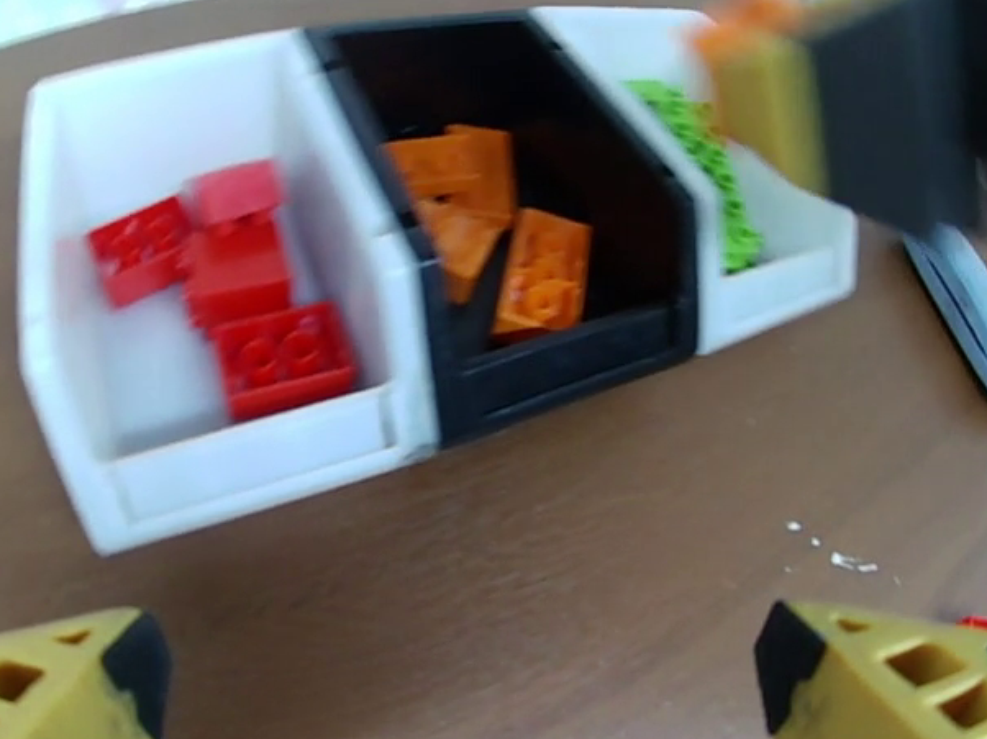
Moving straight along its axis, the tool tip reaches the level of the bins at 251,469 after 10.6 centimetres.
With respect to the fingers, the bins at 251,469 is located on the left.
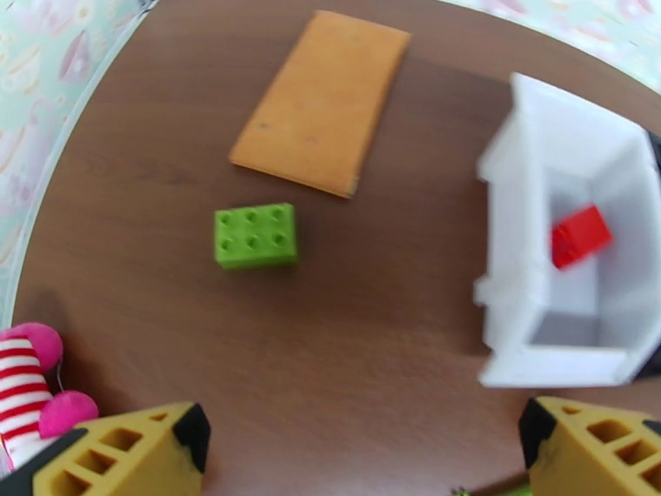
Moving straight along its axis, the tool tip reaches the level of the lone green brick after 13.1 centimetres.
With respect to the fingers, the lone green brick is located on the left.
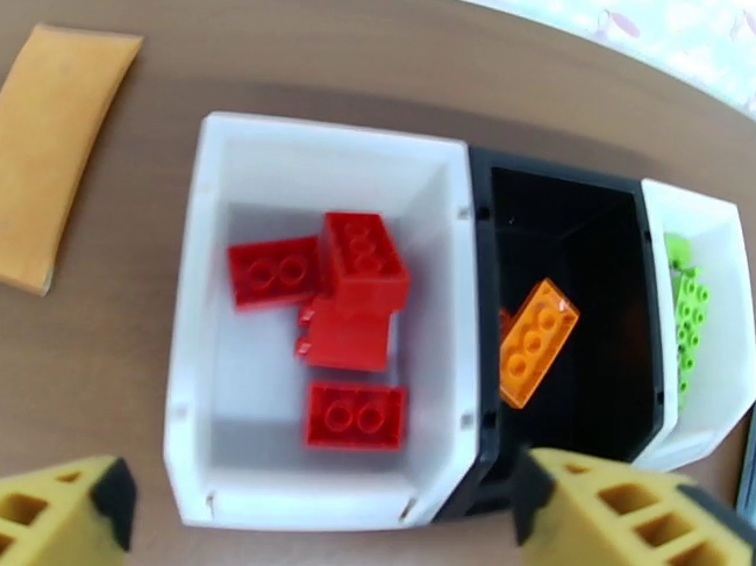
Moving straight along its axis, the tool tip reaches the level of the orange brick after 13.0 centimetres.
With respect to the fingers, the flat orange card is located on the left.
